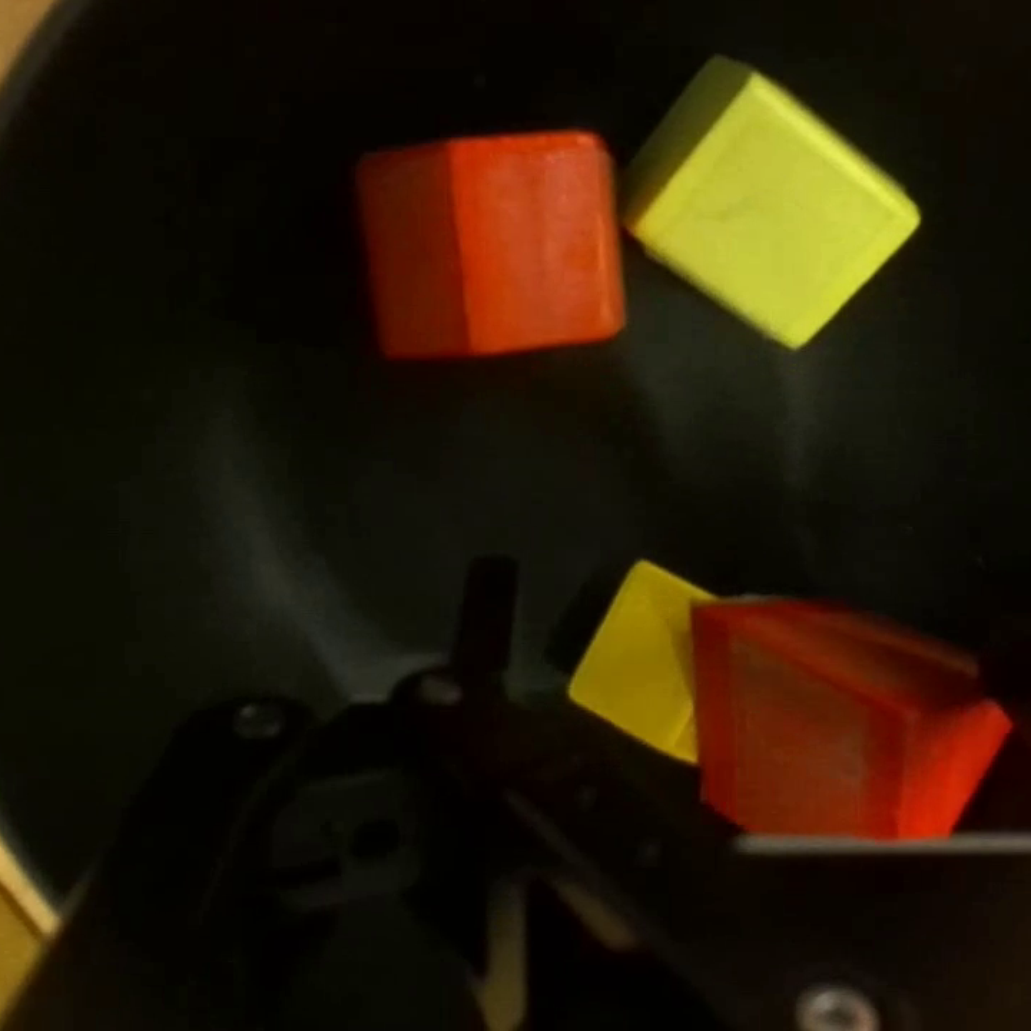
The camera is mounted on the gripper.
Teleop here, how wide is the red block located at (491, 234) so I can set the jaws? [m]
Approx. 0.036 meters
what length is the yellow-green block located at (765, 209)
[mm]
Approx. 39 millimeters
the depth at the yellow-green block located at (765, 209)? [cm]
Approx. 14.9 centimeters
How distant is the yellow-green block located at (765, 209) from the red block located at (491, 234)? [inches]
Approx. 1.6 inches
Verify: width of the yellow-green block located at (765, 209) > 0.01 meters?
Yes
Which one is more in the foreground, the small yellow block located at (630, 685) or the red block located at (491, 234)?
The red block
